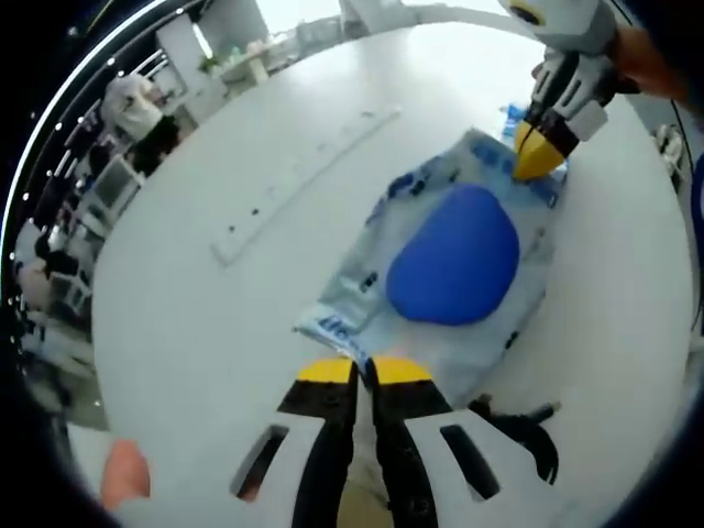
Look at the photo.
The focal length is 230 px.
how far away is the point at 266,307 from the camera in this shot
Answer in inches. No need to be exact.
In camera coordinates, the point at 266,307 has a depth of 7 in.
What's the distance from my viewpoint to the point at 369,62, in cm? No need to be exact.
The camera sees the point at 369,62 at a depth of 43 cm.
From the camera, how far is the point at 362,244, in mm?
The camera sees the point at 362,244 at a depth of 148 mm.
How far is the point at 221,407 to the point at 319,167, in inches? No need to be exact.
Taking depth into account, the point at 221,407 and the point at 319,167 are 10 in apart.
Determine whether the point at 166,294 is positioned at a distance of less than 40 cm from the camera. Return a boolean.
true
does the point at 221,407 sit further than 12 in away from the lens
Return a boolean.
false
